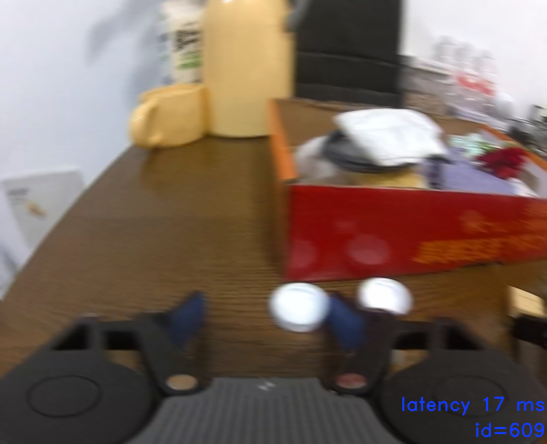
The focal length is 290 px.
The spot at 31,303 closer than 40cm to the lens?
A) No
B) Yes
B

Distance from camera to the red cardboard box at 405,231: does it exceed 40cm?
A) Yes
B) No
B

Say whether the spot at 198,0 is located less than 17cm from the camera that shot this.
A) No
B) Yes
A

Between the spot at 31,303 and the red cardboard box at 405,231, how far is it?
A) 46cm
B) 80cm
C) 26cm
C

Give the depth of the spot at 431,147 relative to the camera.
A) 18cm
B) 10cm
A

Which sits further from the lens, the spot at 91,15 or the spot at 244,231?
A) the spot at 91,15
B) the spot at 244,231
A

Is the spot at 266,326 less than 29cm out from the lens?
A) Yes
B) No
A

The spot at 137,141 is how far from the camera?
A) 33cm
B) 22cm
A

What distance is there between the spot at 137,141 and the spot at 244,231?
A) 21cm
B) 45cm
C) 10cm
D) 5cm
A

